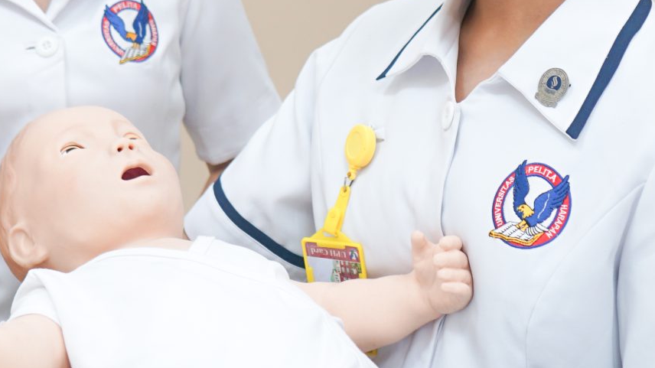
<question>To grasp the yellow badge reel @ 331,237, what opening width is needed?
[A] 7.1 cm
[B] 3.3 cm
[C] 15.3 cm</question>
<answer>B</answer>
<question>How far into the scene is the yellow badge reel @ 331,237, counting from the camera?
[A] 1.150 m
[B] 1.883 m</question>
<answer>A</answer>
